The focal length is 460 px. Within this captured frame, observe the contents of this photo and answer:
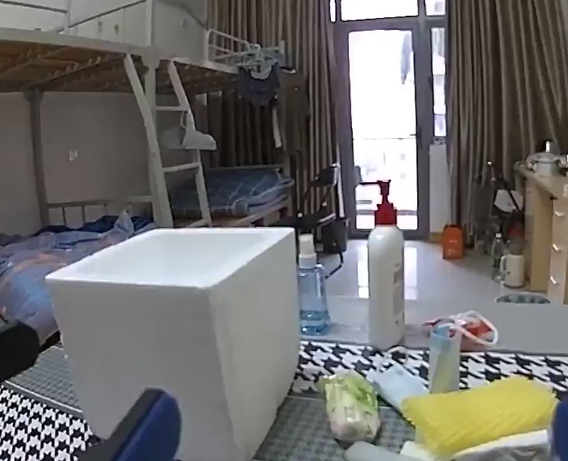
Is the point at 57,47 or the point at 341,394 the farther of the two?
the point at 57,47

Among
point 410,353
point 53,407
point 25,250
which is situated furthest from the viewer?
point 25,250

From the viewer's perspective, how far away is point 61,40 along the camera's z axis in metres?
1.619

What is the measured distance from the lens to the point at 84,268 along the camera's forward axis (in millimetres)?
390

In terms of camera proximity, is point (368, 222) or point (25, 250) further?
point (368, 222)

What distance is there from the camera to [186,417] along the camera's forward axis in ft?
1.096

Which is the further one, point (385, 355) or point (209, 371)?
point (385, 355)

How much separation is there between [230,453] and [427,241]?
3853 mm

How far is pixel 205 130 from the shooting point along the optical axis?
439.4 centimetres

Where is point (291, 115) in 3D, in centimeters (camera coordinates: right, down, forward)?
(4.5, -99.4, 389.4)

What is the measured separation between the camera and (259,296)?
0.373 metres

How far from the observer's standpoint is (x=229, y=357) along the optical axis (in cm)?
31.7

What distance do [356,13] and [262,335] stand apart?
4243mm

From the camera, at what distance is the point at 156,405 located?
104 millimetres

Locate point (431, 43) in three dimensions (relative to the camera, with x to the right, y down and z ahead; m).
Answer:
(1.260, -1.722, 3.766)

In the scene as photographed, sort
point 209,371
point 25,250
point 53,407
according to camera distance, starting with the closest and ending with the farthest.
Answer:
point 209,371 < point 53,407 < point 25,250

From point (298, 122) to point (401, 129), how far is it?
93.6 centimetres

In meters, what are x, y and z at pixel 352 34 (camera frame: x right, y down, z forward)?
(0.579, -1.848, 4.023)

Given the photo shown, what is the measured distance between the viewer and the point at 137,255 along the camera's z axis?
0.465 m

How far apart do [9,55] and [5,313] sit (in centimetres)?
107.6

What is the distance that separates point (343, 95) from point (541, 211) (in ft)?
7.368

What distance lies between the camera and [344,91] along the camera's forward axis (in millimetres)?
4085

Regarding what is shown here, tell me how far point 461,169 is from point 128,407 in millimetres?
3762
